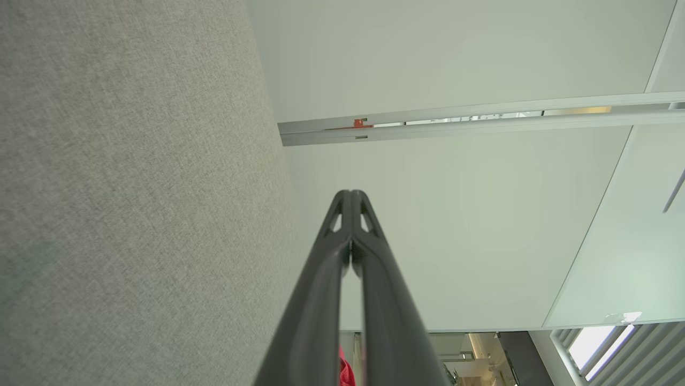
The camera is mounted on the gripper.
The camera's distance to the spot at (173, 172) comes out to 189 mm.
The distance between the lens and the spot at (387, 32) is 606 mm.
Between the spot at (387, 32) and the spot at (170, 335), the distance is 669 mm.
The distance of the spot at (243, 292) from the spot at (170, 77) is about 211 mm.
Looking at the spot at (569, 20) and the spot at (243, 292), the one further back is the spot at (569, 20).
